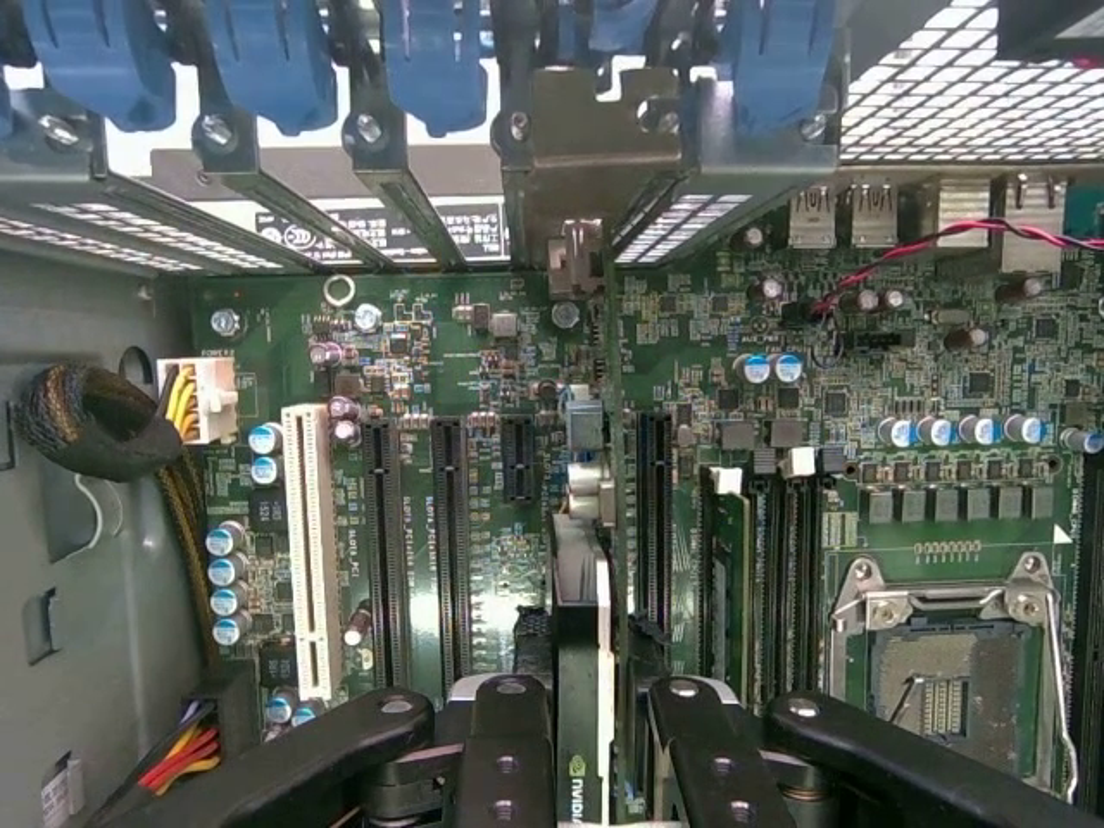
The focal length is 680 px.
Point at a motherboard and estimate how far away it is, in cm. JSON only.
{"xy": [849, 487], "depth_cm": 21.1}
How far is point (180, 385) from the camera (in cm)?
17.6
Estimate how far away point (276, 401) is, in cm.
20.2
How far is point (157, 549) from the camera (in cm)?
19.0
